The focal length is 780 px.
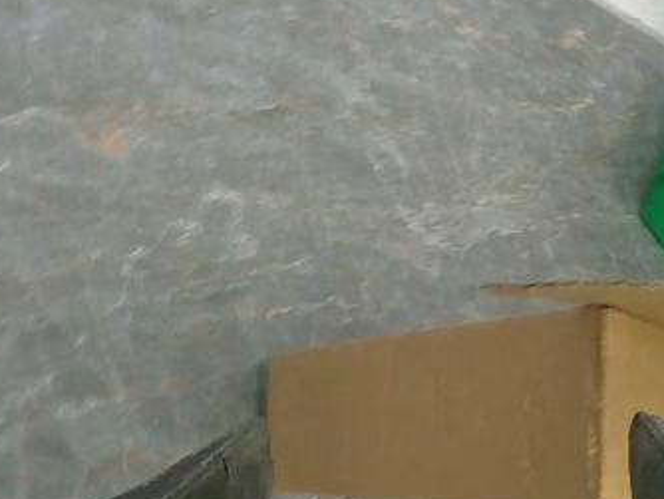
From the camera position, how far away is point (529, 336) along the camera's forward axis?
22.9 cm

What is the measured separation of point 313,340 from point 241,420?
0.058 metres

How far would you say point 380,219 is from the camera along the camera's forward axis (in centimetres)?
45.5

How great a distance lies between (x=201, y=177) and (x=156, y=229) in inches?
1.53

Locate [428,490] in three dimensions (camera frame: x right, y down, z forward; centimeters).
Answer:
(3.2, 8.1, 25.6)

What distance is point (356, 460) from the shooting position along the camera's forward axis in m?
0.292

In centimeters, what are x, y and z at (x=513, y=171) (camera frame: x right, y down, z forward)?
(12.5, -5.4, 53.3)

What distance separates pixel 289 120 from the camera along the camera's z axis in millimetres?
446

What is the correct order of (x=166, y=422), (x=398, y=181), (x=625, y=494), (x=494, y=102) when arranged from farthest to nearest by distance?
(x=494, y=102)
(x=398, y=181)
(x=166, y=422)
(x=625, y=494)

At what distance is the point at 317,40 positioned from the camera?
1.572 ft

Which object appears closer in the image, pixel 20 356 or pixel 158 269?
pixel 20 356

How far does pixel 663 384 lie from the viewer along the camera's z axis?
224 millimetres

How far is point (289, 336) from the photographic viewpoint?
0.395 meters

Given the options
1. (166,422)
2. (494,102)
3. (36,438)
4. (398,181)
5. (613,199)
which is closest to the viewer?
(36,438)

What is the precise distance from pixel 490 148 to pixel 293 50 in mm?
148

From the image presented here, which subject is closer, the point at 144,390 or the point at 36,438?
the point at 36,438

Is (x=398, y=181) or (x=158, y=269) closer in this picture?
(x=158, y=269)

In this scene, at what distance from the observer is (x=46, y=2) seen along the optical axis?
0.397 m

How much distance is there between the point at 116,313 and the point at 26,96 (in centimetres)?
10.4

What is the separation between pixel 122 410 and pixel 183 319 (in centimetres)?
5.1

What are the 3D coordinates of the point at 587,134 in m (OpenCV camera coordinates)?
(0.198, -0.091, 0.597)

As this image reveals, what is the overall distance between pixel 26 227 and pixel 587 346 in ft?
0.803

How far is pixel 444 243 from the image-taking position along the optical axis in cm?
47.4
